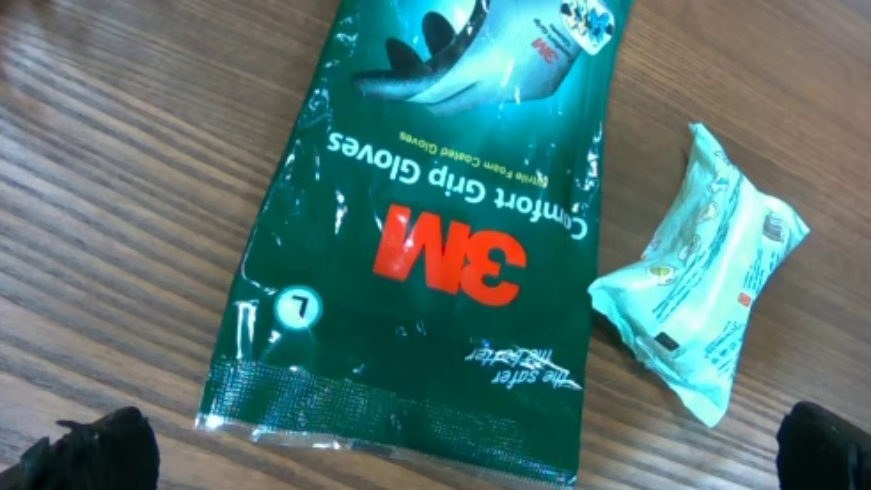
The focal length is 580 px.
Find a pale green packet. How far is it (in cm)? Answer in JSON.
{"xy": [674, 299], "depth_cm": 24.4}
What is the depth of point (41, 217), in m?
0.19
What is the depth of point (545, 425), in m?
0.22
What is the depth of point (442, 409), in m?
0.21
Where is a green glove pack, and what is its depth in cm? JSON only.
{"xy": [401, 348], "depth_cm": 21.0}
